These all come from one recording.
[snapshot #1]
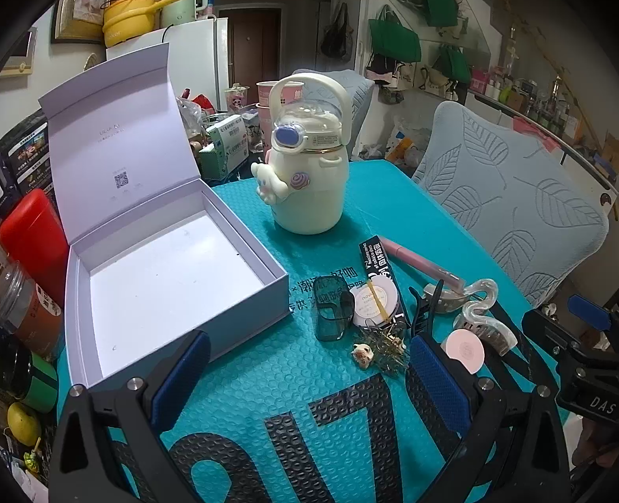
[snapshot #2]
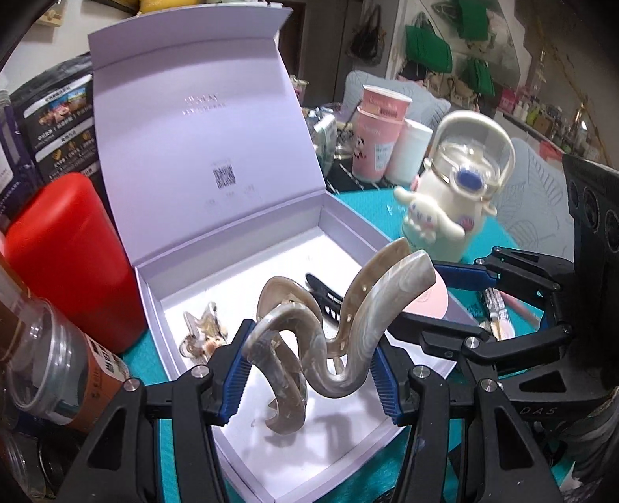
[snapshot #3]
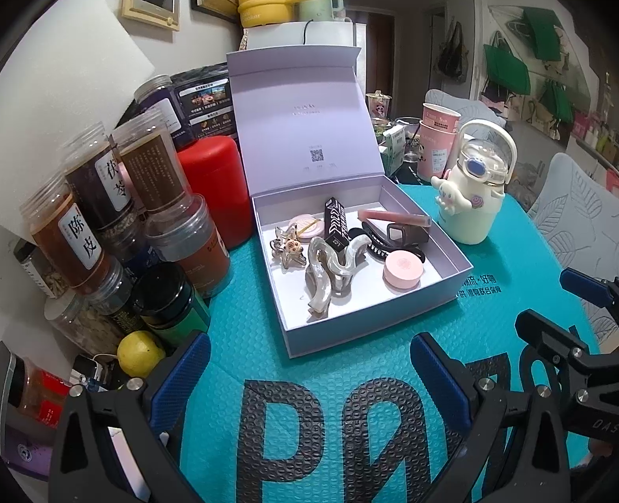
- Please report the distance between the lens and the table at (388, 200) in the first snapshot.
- Depth: 38.4 centimetres.
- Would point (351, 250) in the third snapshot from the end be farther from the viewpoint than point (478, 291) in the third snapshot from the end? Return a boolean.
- true
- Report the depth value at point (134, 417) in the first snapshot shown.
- The camera is 4.4 centimetres from point (134, 417) in the first snapshot shown.
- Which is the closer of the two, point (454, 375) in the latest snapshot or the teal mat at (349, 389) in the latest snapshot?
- It's point (454, 375) in the latest snapshot.
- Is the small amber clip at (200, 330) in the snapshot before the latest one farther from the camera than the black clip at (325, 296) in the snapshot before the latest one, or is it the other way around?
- The black clip is further away.
